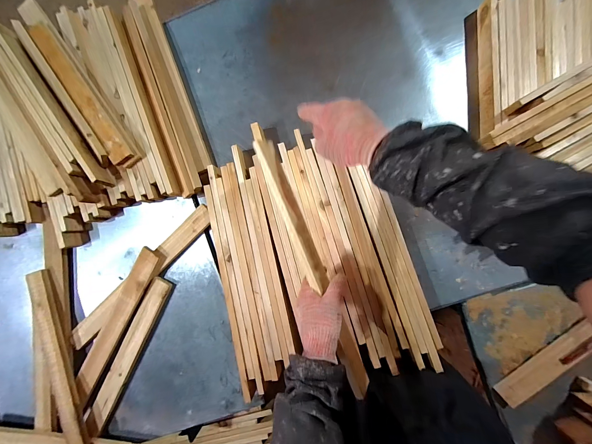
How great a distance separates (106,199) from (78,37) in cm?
41.8

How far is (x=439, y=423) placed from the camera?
39.4cm

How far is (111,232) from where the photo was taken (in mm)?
673

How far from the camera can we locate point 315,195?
0.563 metres

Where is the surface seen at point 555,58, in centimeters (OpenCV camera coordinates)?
(53.2, -33.5, 51.3)

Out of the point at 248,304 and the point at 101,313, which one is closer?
the point at 248,304

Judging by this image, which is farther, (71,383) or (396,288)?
(71,383)

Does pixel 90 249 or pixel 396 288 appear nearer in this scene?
pixel 396 288

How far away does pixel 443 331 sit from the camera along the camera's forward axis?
1.231m

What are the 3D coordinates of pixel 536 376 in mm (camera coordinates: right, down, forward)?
(523, 336, 544)

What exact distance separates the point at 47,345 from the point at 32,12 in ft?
2.723

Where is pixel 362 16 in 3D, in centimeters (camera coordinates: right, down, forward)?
(16.3, -50.2, 61.1)

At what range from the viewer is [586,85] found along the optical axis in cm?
46.1

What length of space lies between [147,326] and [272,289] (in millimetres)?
345

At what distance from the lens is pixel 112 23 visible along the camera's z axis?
24.62 inches

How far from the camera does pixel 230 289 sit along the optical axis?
575 millimetres

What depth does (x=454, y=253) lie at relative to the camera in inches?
22.06

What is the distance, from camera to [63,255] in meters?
0.648

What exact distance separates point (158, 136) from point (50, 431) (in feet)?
2.549

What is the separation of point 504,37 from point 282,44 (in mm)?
481

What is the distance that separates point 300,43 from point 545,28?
0.518 meters
